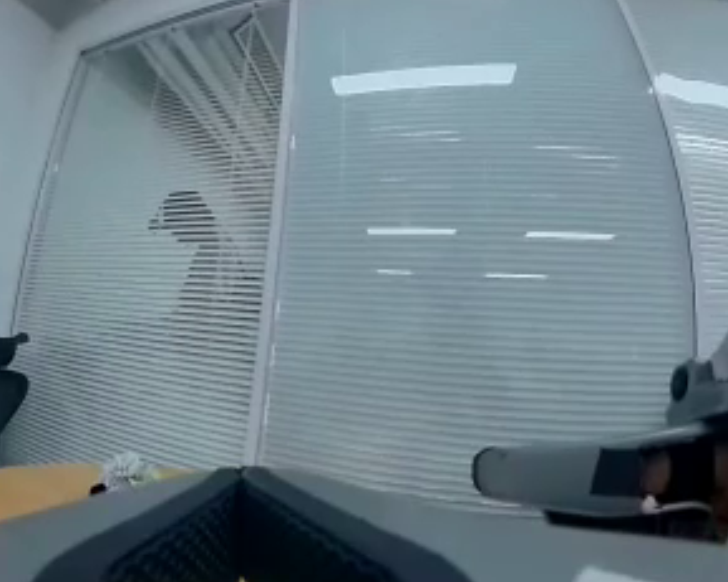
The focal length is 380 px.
estimated depth of the spot at <321, 230>: 104 centimeters
Euclidean the spot at <326, 374>–the spot at <444, 444>: 34 centimeters
front-most of the spot at <444, 444>, the spot at <303, 144>: The spot at <444, 444>
the spot at <217, 273> depth: 104 centimeters
distance from camera to the spot at <326, 374>: 97 centimeters
camera depth of the spot at <479, 99>: 107 centimeters
the spot at <449, 210> depth (from camera): 102 centimeters
the spot at <479, 99> to the spot at <217, 273> straight line: 92 centimeters
